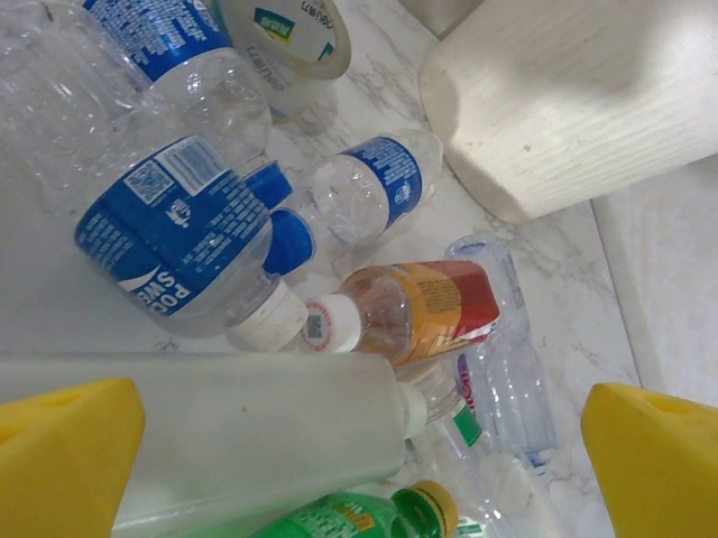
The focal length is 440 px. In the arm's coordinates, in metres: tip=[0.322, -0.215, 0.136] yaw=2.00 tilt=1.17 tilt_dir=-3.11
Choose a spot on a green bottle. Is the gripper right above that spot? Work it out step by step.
Green bottle: at (420, 510)
Spot straight below the gripper: (216, 432)
Error right in the image ≈ 0.120 m
Error up in the image ≈ -0.022 m
Image right, in the arm's axes = (cos(yaw), sin(yaw)) = (cos(2.00), sin(2.00)) = (-0.416, 0.909)
Image up, in the arm's axes = (-sin(yaw), cos(yaw)) = (-0.909, -0.416)
Move = error right * image right + error up * image up = 0.120 * (-0.416, 0.909) + (-0.022) * (-0.909, -0.416) = (-0.030, 0.118) m
Target = tip + move = (0.322, -0.215) + (-0.030, 0.118) = (0.292, -0.097) m
Length of the move = sqrt((-0.030)^2 + 0.118^2) = 0.122 m
Lined up (within 0.02 m)? 0.122 >= 0.02, so no
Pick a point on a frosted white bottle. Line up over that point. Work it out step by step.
Frosted white bottle: at (250, 434)
Spot straight below the gripper: (216, 432)
Error right in the image ≈ 0.012 m
Error up in the image ≈ 0.001 m
Image right, in the arm's axes = (cos(yaw), sin(yaw)) = (cos(2.00), sin(2.00)) = (-0.416, 0.909)
Image up, in the arm's axes = (-sin(yaw), cos(yaw)) = (-0.909, -0.416)
Move = error right * image right + error up * image up = 0.012 * (-0.416, 0.909) + 0.001 * (-0.909, -0.416) = (-0.006, 0.010) m
Target = tip + move = (0.322, -0.215) + (-0.006, 0.010) = (0.316, -0.205) m
Length of the move = sqrt((-0.006)^2 + 0.010^2) = 0.012 m
Lined up to begin with (within 0.02 m)? 0.012 < 0.02, so yes
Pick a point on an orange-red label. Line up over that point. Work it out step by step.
Orange-red label: at (454, 308)
Spot straight below the gripper: (216, 432)
Error right in the image ≈ 0.131 m
Error up in the image ≈ 0.081 m
Image right, in the arm's axes = (cos(yaw), sin(yaw)) = (cos(2.00), sin(2.00)) = (-0.416, 0.909)
Image up, in the arm's axes = (-sin(yaw), cos(yaw)) = (-0.909, -0.416)
Move = error right * image right + error up * image up = 0.131 * (-0.416, 0.909) + 0.081 * (-0.909, -0.416) = (-0.128, 0.085) m
Target = tip + move = (0.322, -0.215) + (-0.128, 0.085) = (0.194, -0.130) m
Length of the move = sqrt((-0.128)^2 + 0.085^2) = 0.154 m
Lined up to begin with (within 0.02 m)? 0.154 >= 0.02, so no
